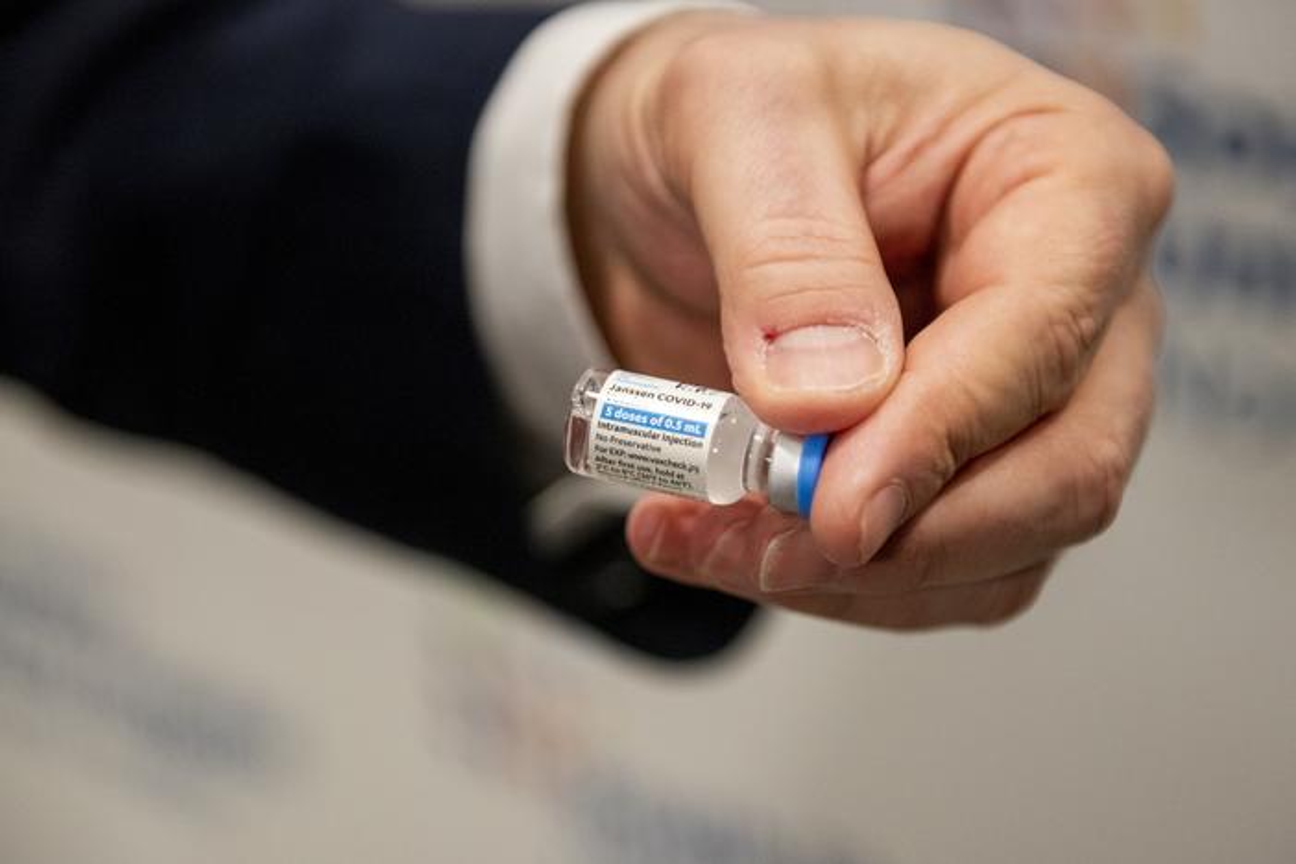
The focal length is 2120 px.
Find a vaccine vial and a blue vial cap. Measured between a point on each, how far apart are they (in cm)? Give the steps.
Vaccine vial: pixel (687, 442), depth ≈ 32.7 cm
Blue vial cap: pixel (809, 471), depth ≈ 32.5 cm
Offset across the image ≈ 1.9 cm
Depth offset = 32.7 - 32.5 = 0.2 cm
Straight-line distance = √(offset across the image² + depth offset²) = √(1.9² + 0.2²) = 1.9 cm
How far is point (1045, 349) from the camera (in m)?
0.334
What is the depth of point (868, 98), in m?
0.378
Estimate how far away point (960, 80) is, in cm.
37.5
